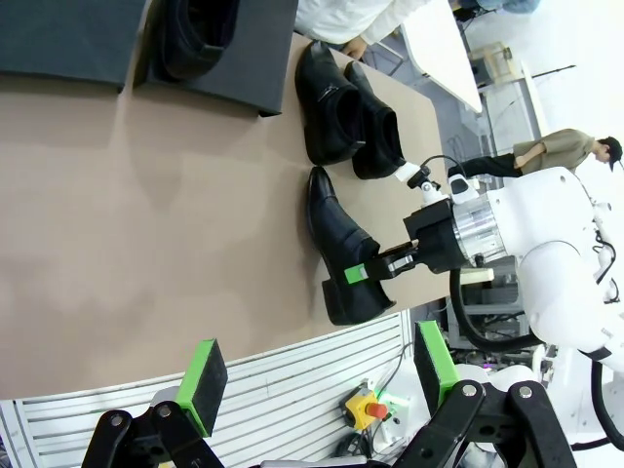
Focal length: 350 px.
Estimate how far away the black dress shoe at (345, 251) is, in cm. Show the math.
True size ≈ 26.2 cm
Endpoints: (323, 169), (364, 320)
Size in pixels = √((364 - 323)² + (320 - 169)²) = 156 px
Depth = focal length · true size / size in pixels = 350 · 26.2 / 156 = 58.8 cm
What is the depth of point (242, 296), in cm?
51.0
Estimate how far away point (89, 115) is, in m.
0.37
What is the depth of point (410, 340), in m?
1.03
